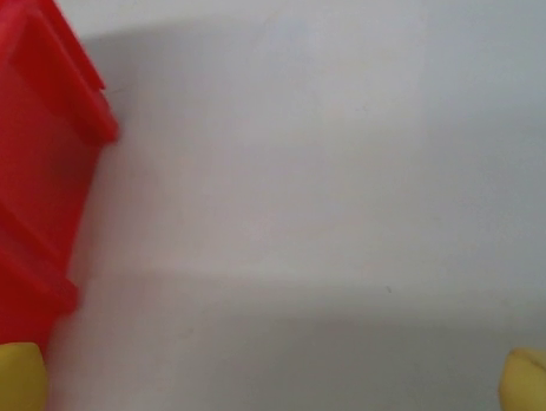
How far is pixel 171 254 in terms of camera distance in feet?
0.598

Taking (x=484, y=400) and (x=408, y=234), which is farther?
(x=408, y=234)

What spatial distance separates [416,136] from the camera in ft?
0.641

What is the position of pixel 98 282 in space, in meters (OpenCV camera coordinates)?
(-0.068, 0.030, 0.181)

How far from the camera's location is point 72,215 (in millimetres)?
194

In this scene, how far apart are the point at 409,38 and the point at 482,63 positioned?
0.040 metres

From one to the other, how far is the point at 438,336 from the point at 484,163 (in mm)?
74

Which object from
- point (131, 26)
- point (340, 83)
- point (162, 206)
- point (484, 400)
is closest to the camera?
point (484, 400)

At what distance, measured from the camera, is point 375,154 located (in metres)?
0.194

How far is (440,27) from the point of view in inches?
9.30

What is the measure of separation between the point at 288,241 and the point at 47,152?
9.9 cm

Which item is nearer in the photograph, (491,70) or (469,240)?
(469,240)

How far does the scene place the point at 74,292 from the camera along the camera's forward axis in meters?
0.175

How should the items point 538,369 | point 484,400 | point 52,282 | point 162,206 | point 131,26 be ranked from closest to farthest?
point 538,369, point 484,400, point 52,282, point 162,206, point 131,26

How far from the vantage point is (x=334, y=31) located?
25.1 cm

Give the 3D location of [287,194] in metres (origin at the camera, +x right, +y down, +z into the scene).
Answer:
(0.006, -0.005, 0.190)

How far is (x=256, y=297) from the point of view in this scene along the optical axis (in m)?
0.164

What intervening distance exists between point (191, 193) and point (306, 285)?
6.8 centimetres

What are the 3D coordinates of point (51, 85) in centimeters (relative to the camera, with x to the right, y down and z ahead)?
(-8.8, -4.7, 18.1)

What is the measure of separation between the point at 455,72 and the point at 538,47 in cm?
4.0

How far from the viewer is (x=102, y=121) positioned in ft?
0.702

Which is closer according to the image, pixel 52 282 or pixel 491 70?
pixel 52 282
